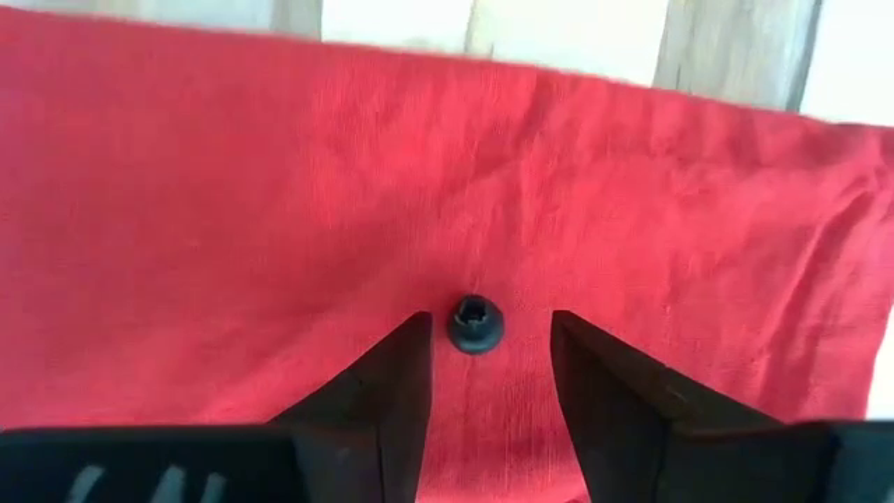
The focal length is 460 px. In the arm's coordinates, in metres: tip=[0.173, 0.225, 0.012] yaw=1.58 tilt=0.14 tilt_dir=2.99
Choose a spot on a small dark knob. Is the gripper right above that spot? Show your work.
Small dark knob: pixel (474, 323)
Spot straight below the gripper: (497, 322)
Error right in the picture ~ -0.006 m
Error up in the picture ~ 0.001 m
Picture right, in the arm's axes = (cos(yaw), sin(yaw)) = (cos(1.58), sin(1.58)) = (-0.009, 1.000)
Picture up, in the arm's axes = (-sin(yaw), cos(yaw)) = (-1.000, -0.009)
Move = error right * picture right + error up * picture up = -0.006 * (-0.009, 1.000) + 0.001 * (-1.000, -0.009) = (-0.001, -0.006) m
New position = tip + move = (0.173, 0.225) + (-0.001, -0.006) = (0.172, 0.219) m
Length of the move = sqrt((-0.001)**2 + (-0.006)**2) = 0.006 m
Lined up (within 0.02 m)? 0.006 < 0.02, so yes
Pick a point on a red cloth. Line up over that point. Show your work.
Red cloth: pixel (210, 196)
Spot straight below the gripper: (497, 322)
Error right in the picture ~ -0.070 m
Error up in the picture ~ 0.032 m
Picture right, in the arm's axes = (cos(yaw), sin(yaw)) = (cos(1.58), sin(1.58)) = (-0.009, 1.000)
Picture up, in the arm's axes = (-sin(yaw), cos(yaw)) = (-1.000, -0.009)
Move = error right * picture right + error up * picture up = -0.070 * (-0.009, 1.000) + 0.032 * (-1.000, -0.009) = (-0.031, -0.070) m
New position = tip + move = (0.173, 0.225) + (-0.031, -0.070) = (0.142, 0.155) m
Length of the move = sqrt((-0.031)**2 + (-0.070)**2) = 0.077 m
Lined up before moving (within 0.02 m)? 0.077 >= 0.02, so no
